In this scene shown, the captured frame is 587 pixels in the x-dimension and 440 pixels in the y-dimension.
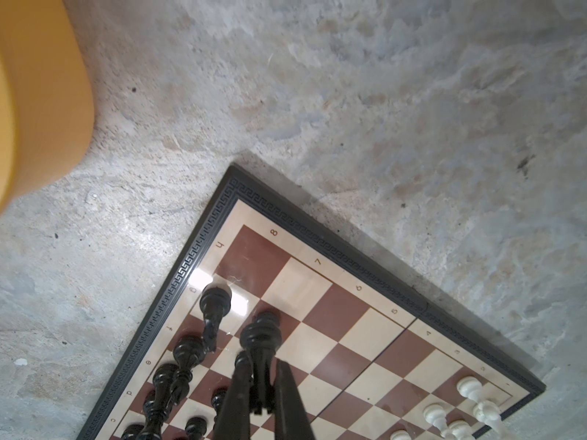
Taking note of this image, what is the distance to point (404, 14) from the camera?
0.127 metres

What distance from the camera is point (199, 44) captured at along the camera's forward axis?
114mm

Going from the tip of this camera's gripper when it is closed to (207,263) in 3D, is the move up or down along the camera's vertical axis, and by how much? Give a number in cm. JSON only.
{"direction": "up", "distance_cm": 3.4}

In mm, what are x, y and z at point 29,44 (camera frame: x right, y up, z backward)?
(-83, 52, -71)

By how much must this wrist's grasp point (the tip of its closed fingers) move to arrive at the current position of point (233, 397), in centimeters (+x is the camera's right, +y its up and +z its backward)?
(-0.5, 0.7, 2.0)

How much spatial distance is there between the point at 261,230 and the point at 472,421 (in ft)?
0.787

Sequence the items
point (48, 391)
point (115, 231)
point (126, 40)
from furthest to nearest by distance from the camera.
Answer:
point (48, 391)
point (115, 231)
point (126, 40)

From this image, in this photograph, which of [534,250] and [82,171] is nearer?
[82,171]

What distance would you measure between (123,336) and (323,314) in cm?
13.8

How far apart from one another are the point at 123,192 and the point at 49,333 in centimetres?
11.3

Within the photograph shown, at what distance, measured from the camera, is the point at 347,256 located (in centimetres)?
14.4

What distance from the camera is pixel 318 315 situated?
154mm

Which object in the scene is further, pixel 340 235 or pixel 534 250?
pixel 534 250

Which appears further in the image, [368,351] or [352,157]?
[368,351]

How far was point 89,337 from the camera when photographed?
149 millimetres

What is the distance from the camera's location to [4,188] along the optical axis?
0.202 feet

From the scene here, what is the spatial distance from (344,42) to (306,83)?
23 millimetres

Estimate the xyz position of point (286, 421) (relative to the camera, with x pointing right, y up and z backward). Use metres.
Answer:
(-0.002, -0.050, -0.062)

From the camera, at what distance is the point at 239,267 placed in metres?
0.135

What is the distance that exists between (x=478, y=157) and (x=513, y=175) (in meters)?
0.027

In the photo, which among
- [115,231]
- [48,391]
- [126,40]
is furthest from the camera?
[48,391]

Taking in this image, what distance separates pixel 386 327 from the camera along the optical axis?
0.166 meters

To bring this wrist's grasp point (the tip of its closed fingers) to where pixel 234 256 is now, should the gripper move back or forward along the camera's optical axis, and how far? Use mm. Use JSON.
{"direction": "forward", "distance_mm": 42}

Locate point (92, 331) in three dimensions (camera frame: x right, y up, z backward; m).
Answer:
(-0.138, -0.071, -0.148)

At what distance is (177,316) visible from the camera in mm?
138

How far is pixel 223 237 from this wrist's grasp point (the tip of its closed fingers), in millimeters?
66

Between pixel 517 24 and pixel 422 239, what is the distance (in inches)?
4.16
